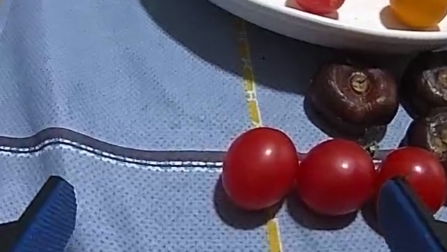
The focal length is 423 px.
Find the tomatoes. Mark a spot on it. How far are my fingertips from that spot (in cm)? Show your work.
Where the fingertips would meet: pixel (225, 180), depth ≈ 13.1 cm
Tomatoes: pixel (260, 168), depth ≈ 14.5 cm
Forward = object depth − fingertip depth = 14.5 − 13.1 = 1.4 cm
Right of the fingertips ≈ 1.2 cm
Down from the fingertips ≈ -0.1 cm
Total distance = √(forward² + right² + down²) = √(1.4² + 1.2² + (-0.1)²) = 1.8 cm
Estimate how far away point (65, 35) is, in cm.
21.7
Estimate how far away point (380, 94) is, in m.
0.181
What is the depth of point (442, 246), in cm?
7.8
